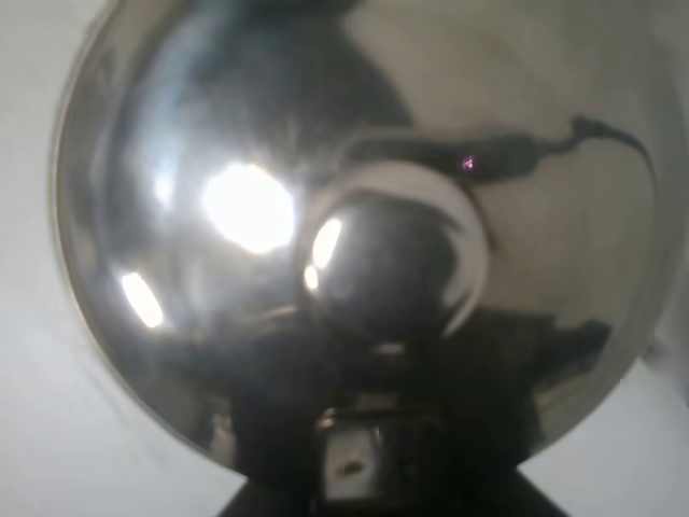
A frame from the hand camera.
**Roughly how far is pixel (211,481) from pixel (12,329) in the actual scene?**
10.1 cm

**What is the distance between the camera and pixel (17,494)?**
27.2 cm

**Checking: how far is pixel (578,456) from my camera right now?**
26.8 cm

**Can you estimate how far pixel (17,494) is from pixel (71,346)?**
6.7 cm

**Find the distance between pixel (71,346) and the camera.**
26.7 cm

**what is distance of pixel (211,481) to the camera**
27.0 cm

